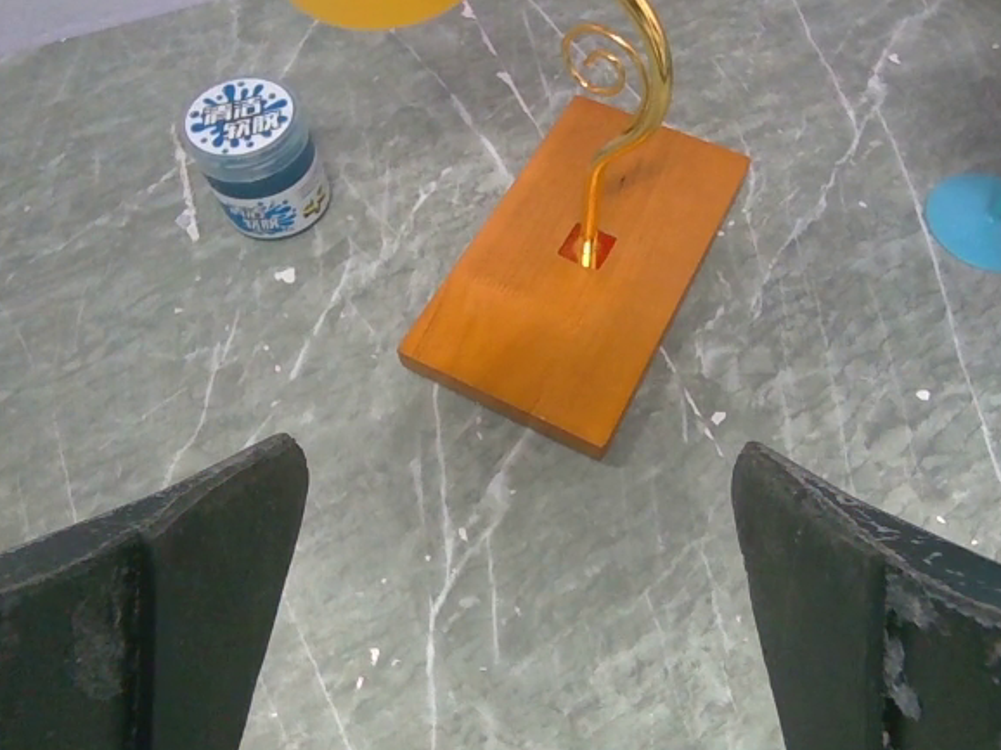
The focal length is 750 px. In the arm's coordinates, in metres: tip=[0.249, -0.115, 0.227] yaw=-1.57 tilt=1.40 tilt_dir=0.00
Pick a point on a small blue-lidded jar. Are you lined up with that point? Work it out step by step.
Small blue-lidded jar: at (257, 158)
Going straight down, the gripper lands at: (531, 638)
Error right in the picture ~ -0.150 m
Error up in the picture ~ 0.229 m
Picture right, in the arm's axes = (cos(yaw), sin(yaw)) = (cos(-1.57), sin(-1.57)) = (0.001, -1.000)
Picture up, in the arm's axes = (-sin(yaw), cos(yaw)) = (1.000, 0.001)
Move = error right * picture right + error up * picture up = -0.150 * (0.001, -1.000) + 0.229 * (1.000, 0.001) = (0.229, 0.150) m
Target = tip + move = (0.249, -0.115) + (0.229, 0.150) = (0.478, 0.035) m
Length of the move = sqrt(0.229**2 + 0.150**2) = 0.274 m
Lined up (within 0.02 m)? 0.274 >= 0.02, so no
